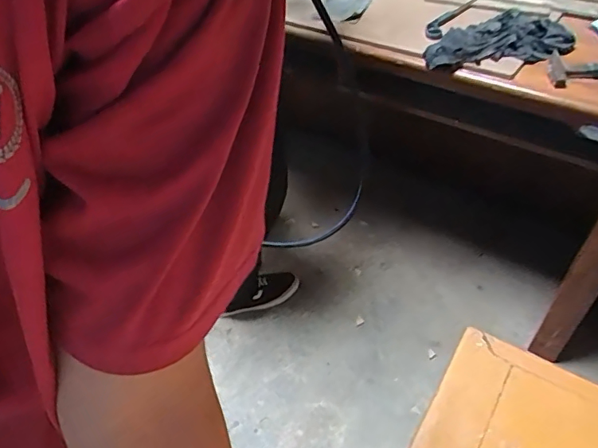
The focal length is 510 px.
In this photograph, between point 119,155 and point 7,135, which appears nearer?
point 7,135

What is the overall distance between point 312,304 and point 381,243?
325 mm

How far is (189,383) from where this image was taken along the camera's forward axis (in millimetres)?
295

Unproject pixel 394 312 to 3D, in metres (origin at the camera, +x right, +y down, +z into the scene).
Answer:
(0.287, 0.268, 1.563)

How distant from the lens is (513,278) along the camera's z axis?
1564mm

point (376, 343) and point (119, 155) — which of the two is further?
point (376, 343)

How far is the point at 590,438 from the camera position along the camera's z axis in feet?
1.557

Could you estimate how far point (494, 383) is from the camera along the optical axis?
0.538 metres

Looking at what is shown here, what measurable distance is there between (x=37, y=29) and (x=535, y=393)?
0.532 m

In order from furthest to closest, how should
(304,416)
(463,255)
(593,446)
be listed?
(463,255)
(304,416)
(593,446)

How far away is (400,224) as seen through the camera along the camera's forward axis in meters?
1.687

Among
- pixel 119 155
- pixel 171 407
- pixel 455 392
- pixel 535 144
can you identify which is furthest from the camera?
pixel 535 144

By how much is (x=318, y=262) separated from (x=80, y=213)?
1442 mm

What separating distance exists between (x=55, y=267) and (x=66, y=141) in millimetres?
63

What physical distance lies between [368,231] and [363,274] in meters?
0.153

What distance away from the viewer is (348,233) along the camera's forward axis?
1.677 metres

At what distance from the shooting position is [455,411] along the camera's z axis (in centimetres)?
51.2

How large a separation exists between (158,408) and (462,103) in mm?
1076

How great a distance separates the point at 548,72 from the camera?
3.246 ft

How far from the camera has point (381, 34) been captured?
115.2 cm

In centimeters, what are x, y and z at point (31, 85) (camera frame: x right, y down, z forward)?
(-9.5, -4.9, 17.4)

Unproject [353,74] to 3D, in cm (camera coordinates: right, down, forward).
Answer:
(15.9, -44.5, 153.5)

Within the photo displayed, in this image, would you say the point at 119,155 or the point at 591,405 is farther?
the point at 591,405
